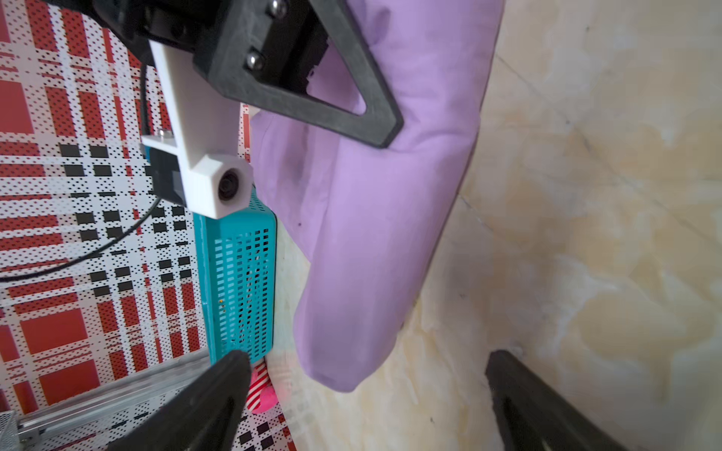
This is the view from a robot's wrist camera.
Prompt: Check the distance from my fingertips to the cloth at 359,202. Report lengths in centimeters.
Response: 6.3 cm.

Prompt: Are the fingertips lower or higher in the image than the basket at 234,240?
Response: Lower.

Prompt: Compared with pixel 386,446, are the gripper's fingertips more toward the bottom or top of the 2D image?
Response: Top.

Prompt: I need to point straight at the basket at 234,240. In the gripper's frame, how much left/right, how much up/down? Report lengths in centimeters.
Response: 18.8 cm to the left, 9.8 cm down.

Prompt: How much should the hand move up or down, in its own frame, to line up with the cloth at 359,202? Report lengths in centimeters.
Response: 4.3 cm up.

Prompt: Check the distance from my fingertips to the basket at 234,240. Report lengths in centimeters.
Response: 33.1 cm.

